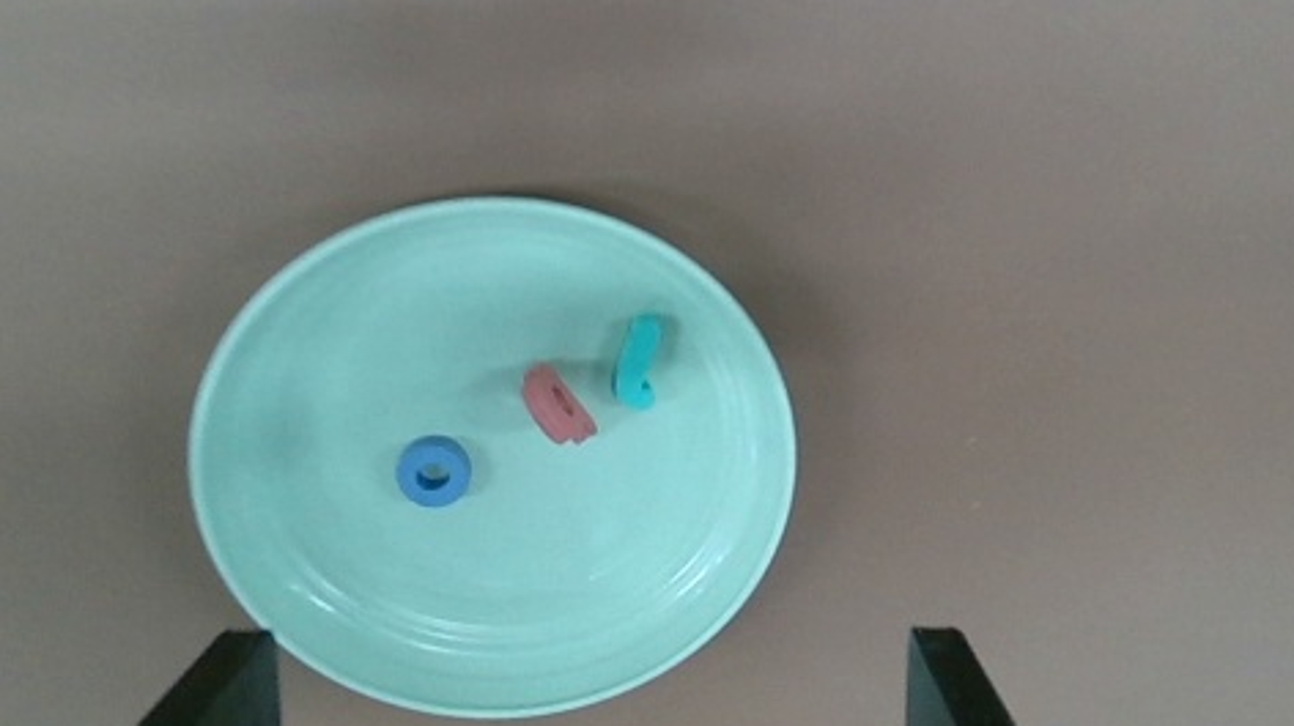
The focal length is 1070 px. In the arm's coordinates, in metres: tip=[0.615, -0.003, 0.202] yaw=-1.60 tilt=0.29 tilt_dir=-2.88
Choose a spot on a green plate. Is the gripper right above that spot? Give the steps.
Green plate: at (327, 612)
Going straight down, the gripper lands at: (579, 237)
Gap right in the picture ≈ -0.096 m
Gap up in the picture ≈ -0.136 m
Picture right, in the arm's axes = (cos(yaw), sin(yaw)) = (cos(-1.60), sin(-1.60)) = (-0.029, -1.000)
Picture up, in the arm's axes = (-sin(yaw), cos(yaw)) = (1.000, -0.029)
Move = gap right · picture right + gap up · picture up = -0.096 · (-0.029, -1.000) + (-0.136) · (1.000, -0.029) = (-0.133, 0.100) m
Goal = tip + move = (0.615, -0.003) + (-0.133, 0.100) = (0.482, 0.097) m
Distance to move = √((-0.133)² + 0.100²) = 0.166 m
Lined up (within 0.02 m)? 0.166 ≥ 0.02, so no
